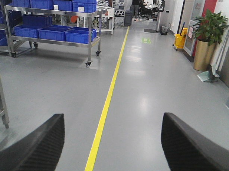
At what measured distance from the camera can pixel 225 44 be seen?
291.1 cm

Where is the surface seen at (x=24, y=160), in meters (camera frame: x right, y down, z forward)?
(-0.033, 0.028, 0.069)

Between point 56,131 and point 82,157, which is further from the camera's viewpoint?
point 82,157

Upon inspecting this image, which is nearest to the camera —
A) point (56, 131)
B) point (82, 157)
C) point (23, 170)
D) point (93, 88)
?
point (23, 170)

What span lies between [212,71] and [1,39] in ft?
11.90

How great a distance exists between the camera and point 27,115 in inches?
72.60

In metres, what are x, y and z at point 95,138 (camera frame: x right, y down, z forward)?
(-0.155, 0.432, 1.522)

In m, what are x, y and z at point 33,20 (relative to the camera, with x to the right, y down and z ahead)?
(-1.486, -1.215, 3.407)

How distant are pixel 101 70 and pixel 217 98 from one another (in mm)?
1740

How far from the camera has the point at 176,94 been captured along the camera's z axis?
2.47 m

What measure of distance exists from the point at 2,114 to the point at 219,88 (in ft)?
9.09

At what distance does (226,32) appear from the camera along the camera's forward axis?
9.510ft

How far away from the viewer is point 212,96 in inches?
98.14

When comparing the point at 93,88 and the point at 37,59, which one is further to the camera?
the point at 37,59

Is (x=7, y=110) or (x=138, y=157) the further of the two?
(x=7, y=110)

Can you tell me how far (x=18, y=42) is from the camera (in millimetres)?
3501

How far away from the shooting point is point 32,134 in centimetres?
9.1

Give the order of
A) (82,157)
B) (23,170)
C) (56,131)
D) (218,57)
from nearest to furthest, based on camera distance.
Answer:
(23,170) < (56,131) < (82,157) < (218,57)

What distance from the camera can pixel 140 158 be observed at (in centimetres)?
145.7

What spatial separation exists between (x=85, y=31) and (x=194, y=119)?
2331 millimetres

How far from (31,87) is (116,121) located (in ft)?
4.24

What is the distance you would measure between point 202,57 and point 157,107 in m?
1.73

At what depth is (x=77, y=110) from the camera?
198.7 centimetres
